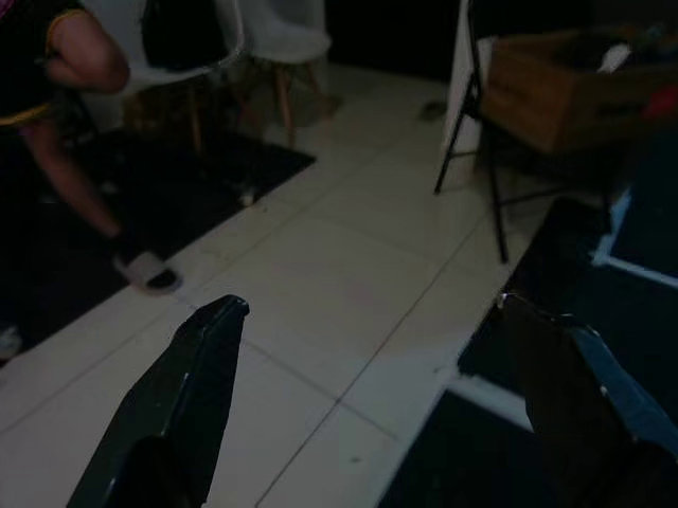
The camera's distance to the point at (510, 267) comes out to 1.324 m.
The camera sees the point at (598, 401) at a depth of 0.071 m.
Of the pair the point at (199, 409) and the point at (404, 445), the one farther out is the point at (404, 445).
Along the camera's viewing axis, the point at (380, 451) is 0.921 m out.
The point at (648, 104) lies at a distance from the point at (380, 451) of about 1.015 m.
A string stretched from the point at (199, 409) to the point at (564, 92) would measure 1.073 m.
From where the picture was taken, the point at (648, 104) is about 1.035 m away.
